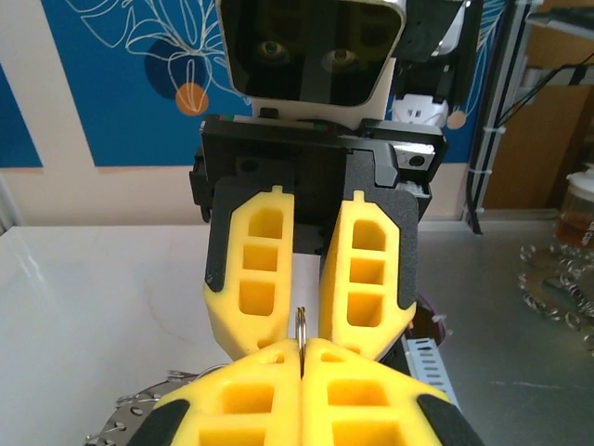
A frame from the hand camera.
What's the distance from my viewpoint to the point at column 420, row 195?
approx. 152 mm
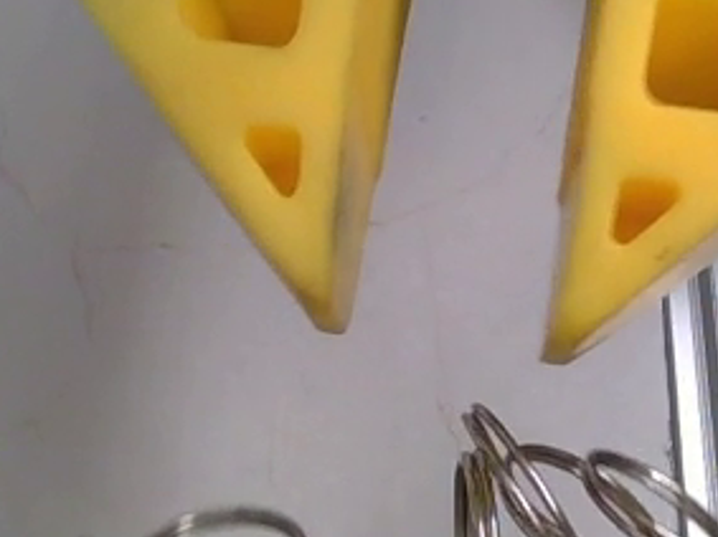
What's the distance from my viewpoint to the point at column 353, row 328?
approx. 382 mm
